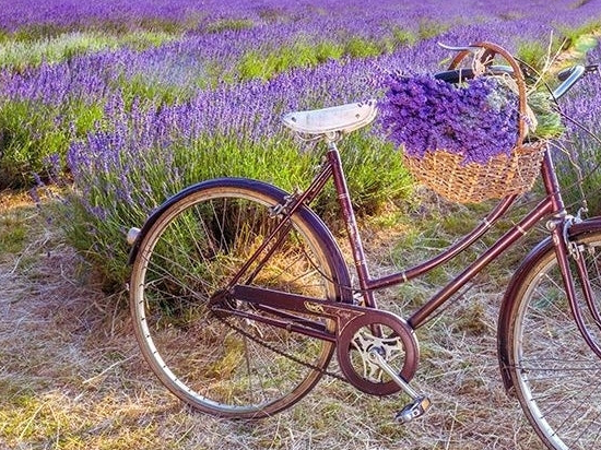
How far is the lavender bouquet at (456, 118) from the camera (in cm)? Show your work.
Endpoints: (377, 115), (517, 122)
Real span ≈ 29.0 cm
Span in pixels = √((517 - 377)² + (122 - 115)²) = 140 px
Focal length ≈ 690 px
Depth = focal length × real span / span in pixels = 690 × 29.0 / 140 = 142.9 cm
